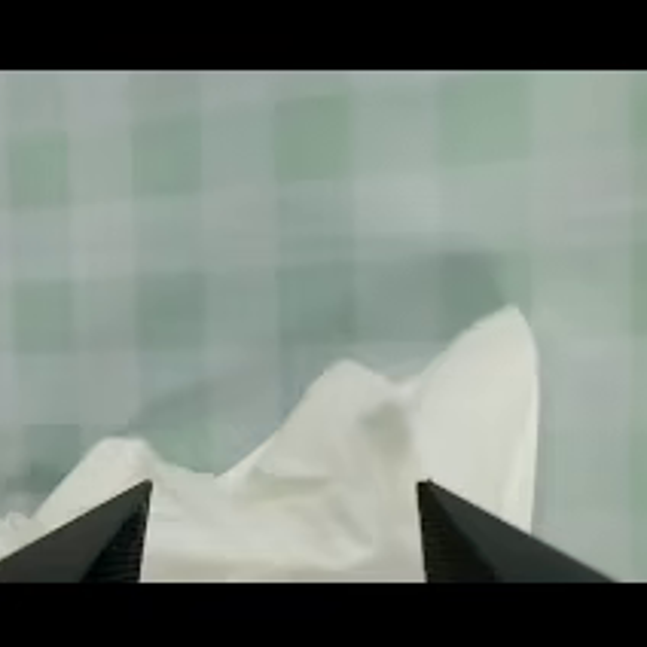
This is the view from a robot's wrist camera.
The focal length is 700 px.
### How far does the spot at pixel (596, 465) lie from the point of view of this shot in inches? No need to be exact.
approximately 12 inches

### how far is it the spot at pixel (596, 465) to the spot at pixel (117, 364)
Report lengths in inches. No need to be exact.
approximately 10 inches

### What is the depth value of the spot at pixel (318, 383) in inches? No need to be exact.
approximately 14 inches

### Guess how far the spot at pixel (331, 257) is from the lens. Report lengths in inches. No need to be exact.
approximately 14 inches

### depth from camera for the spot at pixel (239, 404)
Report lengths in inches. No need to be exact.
approximately 14 inches

